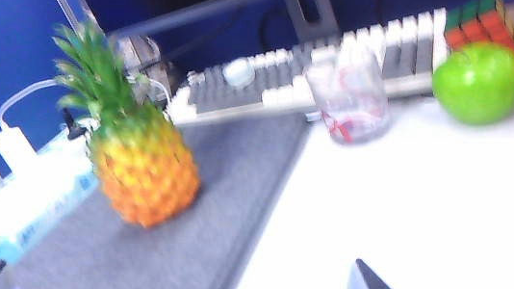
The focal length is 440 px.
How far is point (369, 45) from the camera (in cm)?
59.4
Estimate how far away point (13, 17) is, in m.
0.85
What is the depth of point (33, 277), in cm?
46.5
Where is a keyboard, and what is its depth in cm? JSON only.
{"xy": [410, 48], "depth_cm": 54.0}
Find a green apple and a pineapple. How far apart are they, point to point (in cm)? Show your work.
Green apple: pixel (478, 82), depth ≈ 41.3 cm
Pineapple: pixel (141, 155), depth ≈ 44.2 cm
Difference across the image ≈ 33.1 cm
Depth difference = 44.2 − 41.3 = 2.9 cm
Distance = √(difference across the image² + depth difference²) = √(33.1² + 2.9²) = 33.2 cm
